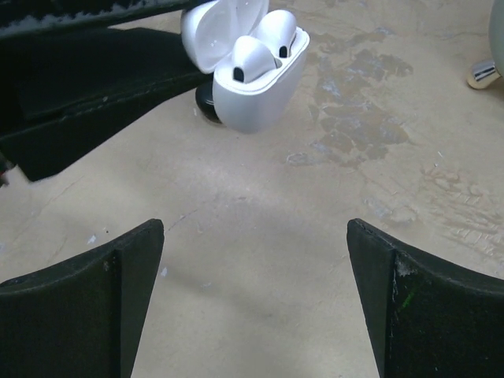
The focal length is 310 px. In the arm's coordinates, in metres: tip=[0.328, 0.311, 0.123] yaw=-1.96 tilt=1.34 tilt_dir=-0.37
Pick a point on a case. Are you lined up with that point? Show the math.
Case: pixel (256, 94)
Spot straight below the gripper: (263, 271)
Gap right in the image: about 0.005 m, ignoring height (the point only appears left of the landing spot because of the viewpoint)
Gap up in the image: about 0.020 m
Image right, in the arm's axes = (cos(yaw), sin(yaw)) = (cos(-1.96), sin(-1.96)) = (-0.379, -0.925)
Image up, in the arm's axes = (-sin(yaw), cos(yaw)) = (0.925, -0.379)
Move = gap right * image right + gap up * image up = 0.005 * (-0.379, -0.925) + 0.020 * (0.925, -0.379) = (0.017, -0.012) m
Goal = tip + move = (0.328, 0.311) + (0.017, -0.012) = (0.345, 0.299) m
Distance to move = sqrt(0.017^2 + (-0.012)^2) = 0.021 m
Lined up (within 0.02 m)? 0.021 >= 0.02, so no
